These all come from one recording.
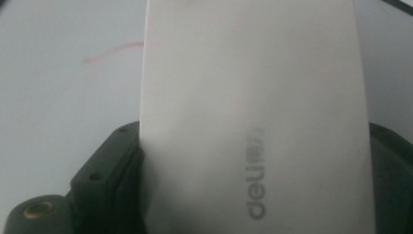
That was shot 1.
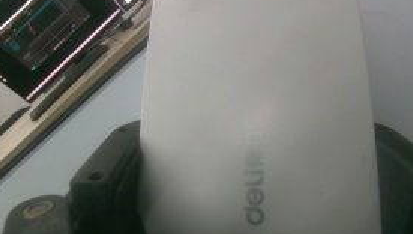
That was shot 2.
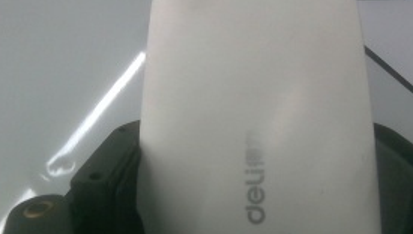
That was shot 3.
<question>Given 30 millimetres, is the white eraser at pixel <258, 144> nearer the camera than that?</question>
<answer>no</answer>
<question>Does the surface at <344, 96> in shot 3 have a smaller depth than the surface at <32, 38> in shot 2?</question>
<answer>yes</answer>
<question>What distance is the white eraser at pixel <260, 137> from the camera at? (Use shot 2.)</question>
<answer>approx. 85 millimetres</answer>
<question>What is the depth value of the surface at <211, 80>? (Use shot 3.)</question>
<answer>approx. 91 millimetres</answer>
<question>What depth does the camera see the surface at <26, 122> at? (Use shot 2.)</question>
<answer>approx. 1421 millimetres</answer>
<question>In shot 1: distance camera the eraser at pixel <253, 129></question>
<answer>approx. 86 millimetres</answer>
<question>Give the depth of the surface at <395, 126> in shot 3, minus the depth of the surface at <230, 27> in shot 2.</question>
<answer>155 millimetres</answer>
